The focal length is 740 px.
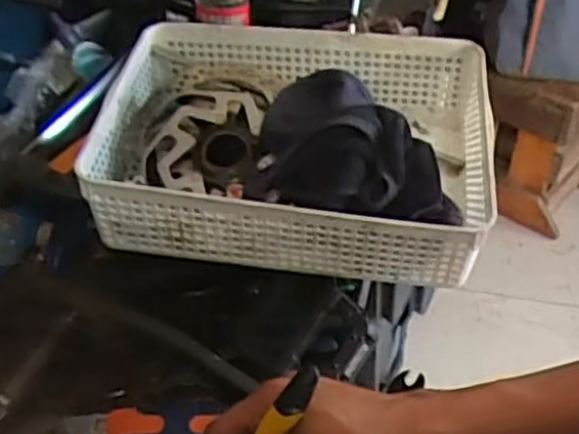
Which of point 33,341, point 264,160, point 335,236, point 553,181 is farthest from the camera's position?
point 553,181

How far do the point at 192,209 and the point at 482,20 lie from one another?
167.5cm

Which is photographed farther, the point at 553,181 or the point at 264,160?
the point at 553,181

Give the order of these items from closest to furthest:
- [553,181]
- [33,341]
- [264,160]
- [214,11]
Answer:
[264,160] < [33,341] < [214,11] < [553,181]

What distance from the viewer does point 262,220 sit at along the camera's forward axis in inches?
22.23

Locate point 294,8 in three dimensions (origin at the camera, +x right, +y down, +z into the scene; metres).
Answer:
(0.007, -0.288, 1.039)

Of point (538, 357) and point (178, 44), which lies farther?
point (538, 357)

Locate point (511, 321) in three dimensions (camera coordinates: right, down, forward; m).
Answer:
(0.517, 0.244, 1.688)

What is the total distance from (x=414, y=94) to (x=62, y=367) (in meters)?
0.42

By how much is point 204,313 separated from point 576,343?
1244 millimetres

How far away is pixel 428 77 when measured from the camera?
2.369 ft

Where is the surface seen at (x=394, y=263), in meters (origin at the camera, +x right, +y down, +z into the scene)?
(0.083, 0.037, 0.577)

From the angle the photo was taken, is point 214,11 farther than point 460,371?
No

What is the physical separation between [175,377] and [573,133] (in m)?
1.37

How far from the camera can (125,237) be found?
0.61 metres

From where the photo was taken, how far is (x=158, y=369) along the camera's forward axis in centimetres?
64.5

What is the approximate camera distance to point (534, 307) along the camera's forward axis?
1703 millimetres

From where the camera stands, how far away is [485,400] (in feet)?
1.44

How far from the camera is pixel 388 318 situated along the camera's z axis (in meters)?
1.28

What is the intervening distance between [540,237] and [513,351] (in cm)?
32.8

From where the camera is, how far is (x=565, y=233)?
1874 mm

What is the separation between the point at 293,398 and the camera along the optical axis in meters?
0.42

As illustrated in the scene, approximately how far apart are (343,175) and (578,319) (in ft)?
4.24
